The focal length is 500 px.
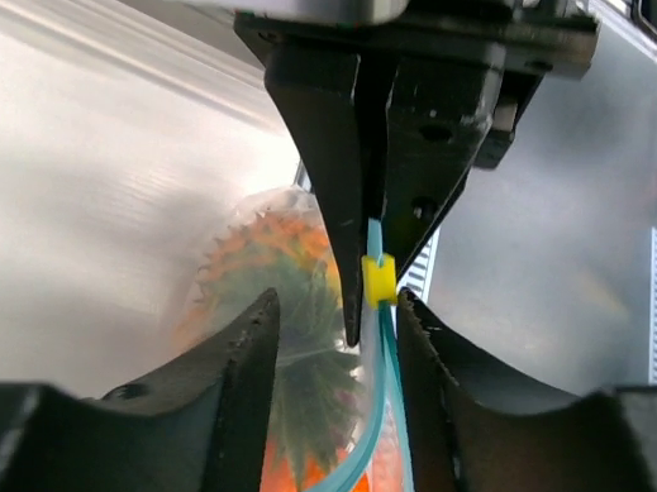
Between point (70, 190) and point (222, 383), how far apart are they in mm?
324

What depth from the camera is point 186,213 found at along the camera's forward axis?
38.6cm

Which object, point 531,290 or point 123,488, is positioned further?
point 531,290

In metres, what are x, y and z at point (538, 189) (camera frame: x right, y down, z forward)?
(0.243, -0.066, 0.563)

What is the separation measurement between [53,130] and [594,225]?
22.72 inches

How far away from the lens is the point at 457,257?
0.49 m

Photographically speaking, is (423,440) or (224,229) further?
(224,229)

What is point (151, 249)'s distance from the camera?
36.9cm

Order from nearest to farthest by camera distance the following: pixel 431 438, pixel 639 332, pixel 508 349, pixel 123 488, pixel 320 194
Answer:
pixel 123 488 < pixel 431 438 < pixel 320 194 < pixel 508 349 < pixel 639 332

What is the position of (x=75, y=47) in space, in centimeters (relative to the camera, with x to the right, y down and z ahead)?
(-19.1, -15.0, 37.3)

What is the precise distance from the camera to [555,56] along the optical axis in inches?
4.27

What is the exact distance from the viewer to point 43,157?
35.0cm

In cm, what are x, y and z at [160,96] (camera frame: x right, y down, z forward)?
(-13.4, -11.9, 39.4)

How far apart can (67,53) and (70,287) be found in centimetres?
17.6

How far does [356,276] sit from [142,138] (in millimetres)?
271

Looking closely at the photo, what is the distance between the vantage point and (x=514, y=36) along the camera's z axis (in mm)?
106

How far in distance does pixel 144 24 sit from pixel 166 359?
0.875 feet

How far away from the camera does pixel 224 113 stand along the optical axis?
415mm

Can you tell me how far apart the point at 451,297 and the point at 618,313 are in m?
0.25

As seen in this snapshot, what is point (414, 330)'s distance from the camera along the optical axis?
11.8 centimetres

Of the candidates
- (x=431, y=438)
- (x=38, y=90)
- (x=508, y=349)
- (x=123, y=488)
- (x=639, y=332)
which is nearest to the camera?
(x=123, y=488)

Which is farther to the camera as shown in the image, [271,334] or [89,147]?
[89,147]

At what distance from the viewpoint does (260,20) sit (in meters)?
0.12
